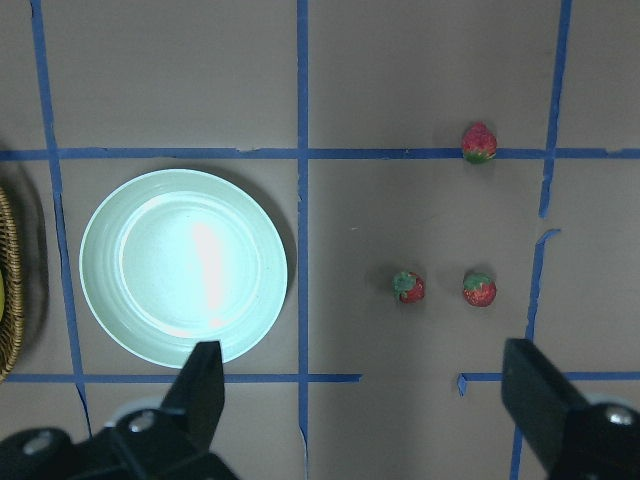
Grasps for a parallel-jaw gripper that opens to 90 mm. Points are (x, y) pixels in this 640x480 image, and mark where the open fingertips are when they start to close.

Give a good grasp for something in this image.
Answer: [[470, 174], [480, 110]]

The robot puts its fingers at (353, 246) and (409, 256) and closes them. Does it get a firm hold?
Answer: No

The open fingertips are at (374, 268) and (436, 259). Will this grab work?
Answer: No

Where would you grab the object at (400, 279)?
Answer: [[383, 296], [428, 272]]

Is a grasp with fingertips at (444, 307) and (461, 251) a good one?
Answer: No

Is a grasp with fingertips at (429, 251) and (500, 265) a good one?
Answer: No

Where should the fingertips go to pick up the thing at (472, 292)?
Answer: [[456, 303], [494, 268]]

